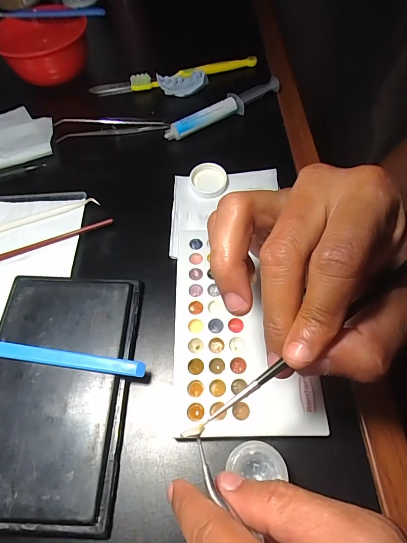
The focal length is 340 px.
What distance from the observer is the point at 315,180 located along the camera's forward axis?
0.161 m

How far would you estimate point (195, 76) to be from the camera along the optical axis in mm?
382

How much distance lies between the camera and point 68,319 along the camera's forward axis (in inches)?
9.28

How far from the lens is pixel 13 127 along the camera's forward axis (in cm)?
37.5

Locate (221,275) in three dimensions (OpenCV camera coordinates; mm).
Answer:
(8, 2, 147)

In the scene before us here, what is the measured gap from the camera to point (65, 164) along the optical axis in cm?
34.8

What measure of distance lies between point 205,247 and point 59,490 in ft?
0.589

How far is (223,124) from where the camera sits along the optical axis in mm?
364

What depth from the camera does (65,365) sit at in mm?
217

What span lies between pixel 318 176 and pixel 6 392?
0.220 meters

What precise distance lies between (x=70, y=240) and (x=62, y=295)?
0.060 m

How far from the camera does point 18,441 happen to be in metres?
0.197

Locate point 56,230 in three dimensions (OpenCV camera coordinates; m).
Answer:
(-0.129, -0.036, 0.297)

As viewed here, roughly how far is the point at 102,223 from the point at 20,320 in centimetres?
10.0

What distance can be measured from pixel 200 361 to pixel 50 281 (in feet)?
0.415

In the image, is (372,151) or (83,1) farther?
(372,151)

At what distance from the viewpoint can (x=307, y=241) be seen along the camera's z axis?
0.147 metres

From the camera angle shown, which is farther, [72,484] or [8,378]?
[8,378]

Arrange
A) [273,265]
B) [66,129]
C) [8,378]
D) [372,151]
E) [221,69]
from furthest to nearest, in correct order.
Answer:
[372,151] > [221,69] > [66,129] > [8,378] > [273,265]

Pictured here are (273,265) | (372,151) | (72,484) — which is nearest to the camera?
(273,265)

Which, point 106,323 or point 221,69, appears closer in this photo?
point 106,323

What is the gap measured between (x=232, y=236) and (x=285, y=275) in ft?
0.092

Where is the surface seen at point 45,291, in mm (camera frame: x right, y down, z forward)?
(-115, 14, 245)
